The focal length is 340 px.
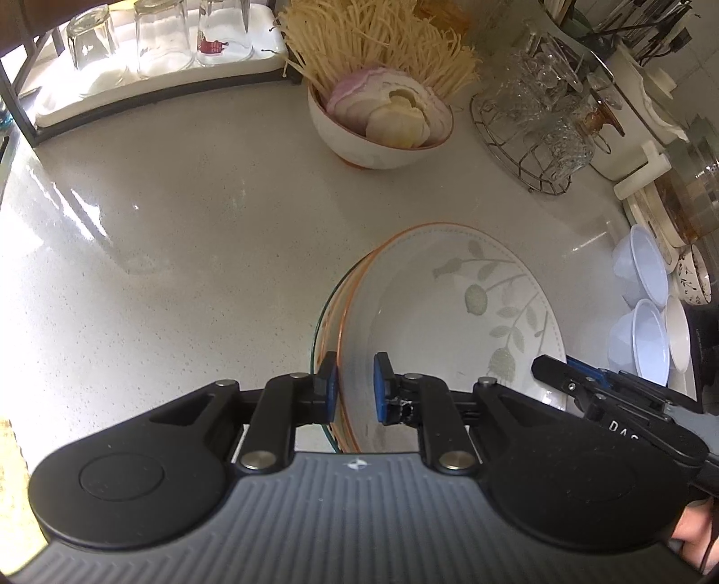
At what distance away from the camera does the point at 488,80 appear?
1.074 feet

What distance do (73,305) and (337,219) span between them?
0.212m

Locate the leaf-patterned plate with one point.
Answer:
(449, 314)

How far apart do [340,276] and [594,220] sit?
0.372 metres

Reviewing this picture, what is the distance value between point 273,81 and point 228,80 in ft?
0.152

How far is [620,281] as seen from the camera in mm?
346

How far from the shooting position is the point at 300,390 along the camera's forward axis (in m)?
0.100

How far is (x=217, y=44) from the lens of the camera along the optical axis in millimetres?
246

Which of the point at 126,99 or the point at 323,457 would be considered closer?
the point at 323,457

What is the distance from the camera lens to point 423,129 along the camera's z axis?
20.6 centimetres

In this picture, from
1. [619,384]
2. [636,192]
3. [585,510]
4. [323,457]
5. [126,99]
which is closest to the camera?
[585,510]

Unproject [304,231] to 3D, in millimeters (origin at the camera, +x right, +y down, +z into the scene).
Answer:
(-40, -39, 244)

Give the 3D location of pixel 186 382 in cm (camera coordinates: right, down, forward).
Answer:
(-10.9, 6.2, 18.5)

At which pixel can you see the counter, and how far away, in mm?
(179, 224), 216 mm

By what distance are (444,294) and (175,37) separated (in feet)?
1.164

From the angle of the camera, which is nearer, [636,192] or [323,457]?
[323,457]

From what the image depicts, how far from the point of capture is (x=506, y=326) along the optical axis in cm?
22.4

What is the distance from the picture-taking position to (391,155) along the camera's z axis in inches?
8.62

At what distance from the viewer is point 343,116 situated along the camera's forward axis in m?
0.200
